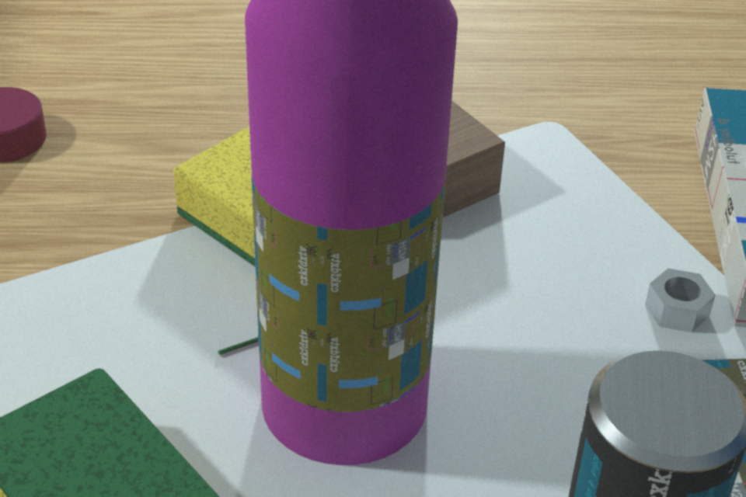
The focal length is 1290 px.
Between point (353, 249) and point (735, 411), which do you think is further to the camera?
point (353, 249)

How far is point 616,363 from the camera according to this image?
54.0cm

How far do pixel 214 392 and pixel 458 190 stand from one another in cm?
20.8

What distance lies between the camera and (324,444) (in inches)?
25.30

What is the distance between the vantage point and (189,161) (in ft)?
2.562

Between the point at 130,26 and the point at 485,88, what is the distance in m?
0.271

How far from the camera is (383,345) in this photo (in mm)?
601

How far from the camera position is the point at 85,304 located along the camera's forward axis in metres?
0.736

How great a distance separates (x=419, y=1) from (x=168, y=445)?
243 mm

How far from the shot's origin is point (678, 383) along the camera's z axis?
533mm

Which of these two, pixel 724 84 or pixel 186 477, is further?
pixel 724 84

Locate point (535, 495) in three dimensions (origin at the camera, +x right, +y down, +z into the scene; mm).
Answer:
(81, 123, 640)

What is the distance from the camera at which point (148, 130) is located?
86.7 centimetres

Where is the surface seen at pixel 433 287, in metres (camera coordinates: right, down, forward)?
(0.028, 0.019, 0.609)

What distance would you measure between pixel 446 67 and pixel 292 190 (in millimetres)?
83

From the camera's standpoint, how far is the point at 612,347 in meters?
0.721

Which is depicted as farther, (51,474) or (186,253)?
(186,253)
